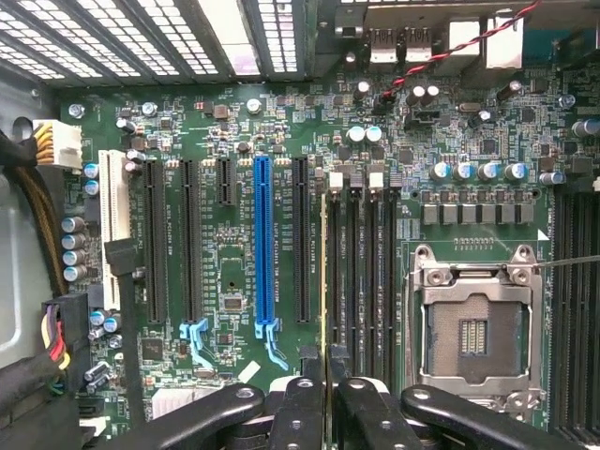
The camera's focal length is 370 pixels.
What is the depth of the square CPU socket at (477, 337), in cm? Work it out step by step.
Physical size: about 7.5 cm
Endpoints: (477, 262), (477, 397)
Apparent size = 397 - 262 = 135 px
Distance from the camera = focal length * physical size / apparent size = 370 * 7.5 / 135 = 20.6 cm
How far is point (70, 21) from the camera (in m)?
0.14
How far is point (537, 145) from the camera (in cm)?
19.9
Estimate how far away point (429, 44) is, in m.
0.18
